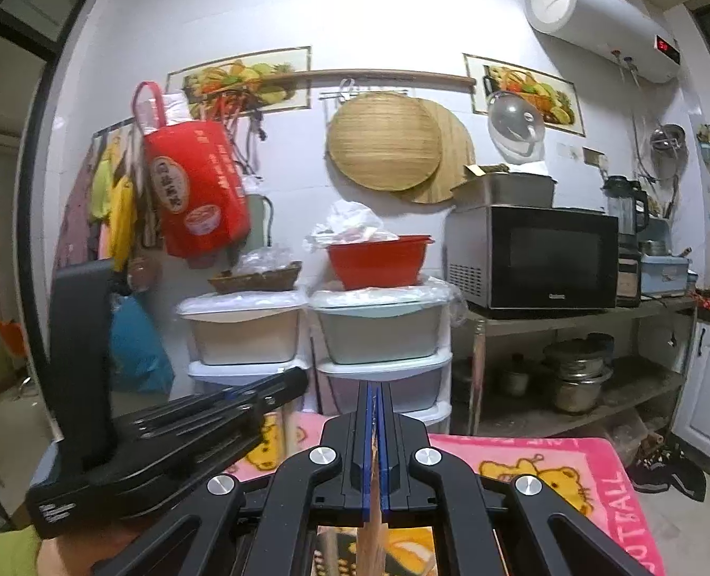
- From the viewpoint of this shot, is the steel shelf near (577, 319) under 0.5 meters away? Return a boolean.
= false
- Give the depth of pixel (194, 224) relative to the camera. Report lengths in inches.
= 32.9
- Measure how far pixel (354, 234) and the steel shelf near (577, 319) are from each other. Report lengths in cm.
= 65.8
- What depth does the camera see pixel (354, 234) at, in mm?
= 868
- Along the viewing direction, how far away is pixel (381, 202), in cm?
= 106.6
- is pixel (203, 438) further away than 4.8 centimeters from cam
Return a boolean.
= true
